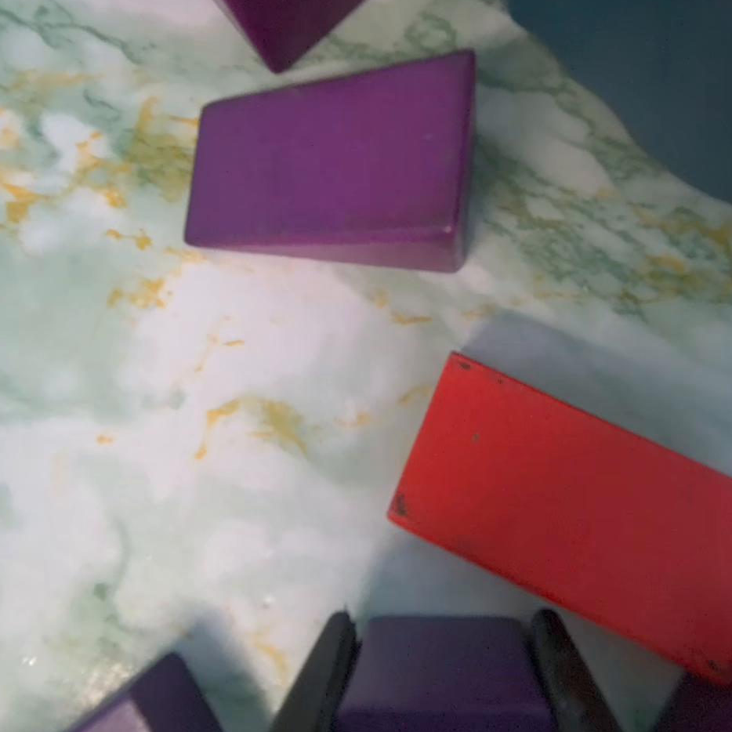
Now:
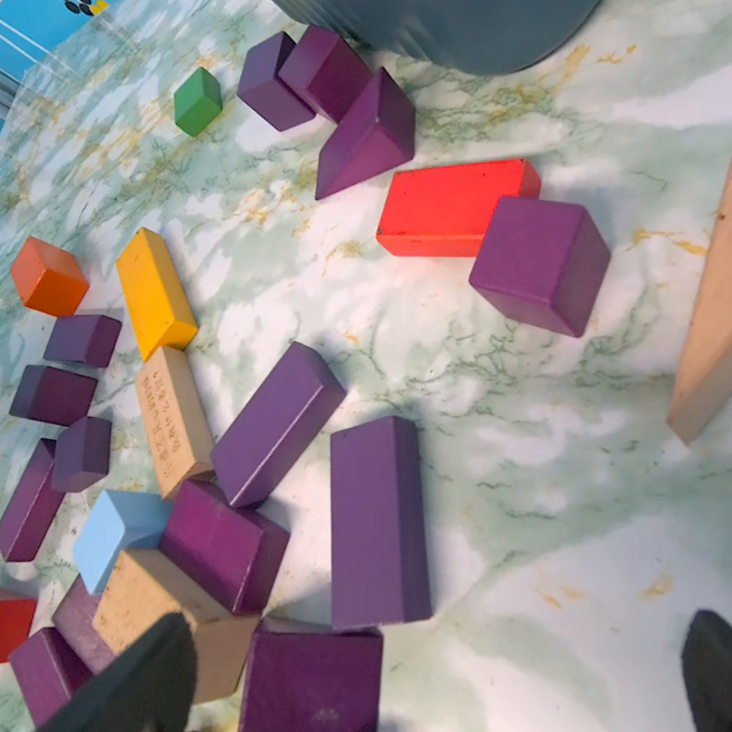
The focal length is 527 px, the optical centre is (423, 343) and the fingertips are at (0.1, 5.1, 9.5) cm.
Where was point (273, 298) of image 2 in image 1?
[48, 454]
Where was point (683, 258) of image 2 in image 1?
out of view
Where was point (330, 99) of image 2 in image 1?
out of view
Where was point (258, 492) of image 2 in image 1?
out of view
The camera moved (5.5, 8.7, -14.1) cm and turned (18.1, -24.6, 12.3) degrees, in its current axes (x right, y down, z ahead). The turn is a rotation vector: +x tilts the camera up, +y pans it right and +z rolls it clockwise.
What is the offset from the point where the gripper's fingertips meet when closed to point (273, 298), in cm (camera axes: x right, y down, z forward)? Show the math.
In image 1: (48, 454)
Lens distortion: small
Without the rotation = (48, 454) rotated by (-18.1, 24.6, -12.3) degrees = (341, 663)
Shift in y = 663 - 298 = 365 px
Pixels from centre = 663 - 343 = 320 px
Depth = (focal length × move down - pixels from centre × move ahead) / shift = (527 × 8.7 - 320 × (-14.1)) / 365 = (4584.9 - (-4512)) / 365 = 9096.9 / 365 = 24.9 cm
Right of the camera = (x - centre x) × depth / focal length = (273 - 423) × 24.9 / 527 = -7.1 cm
Down from the camera = (y - centre y) × depth / focal length = (298 - 343) × 24.9 / 527 = -2.1 cm
Offset = (right, down, depth) - fingertips = (-7.1, -2.1, 24.9) - (0.1, 5.1, 9.5) = (-7.2, -7.2, 15.4) cm
Would the fingertips close on that exact spot? no
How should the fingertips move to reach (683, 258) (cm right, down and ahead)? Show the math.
In image 1: out of view, so can't triangulate
Depth ≈ 15.8 cm
Right of the camera ≈ 7.7 cm
Down from the camera ≈ -2.4 cm
Offset = (right, down, depth) - fingertips = (7.7, -2.4, 15.8) - (0.1, 5.1, 9.5) = (7.6, -7.5, 6.3) cm
Would the fingertips close on that exact spot? no
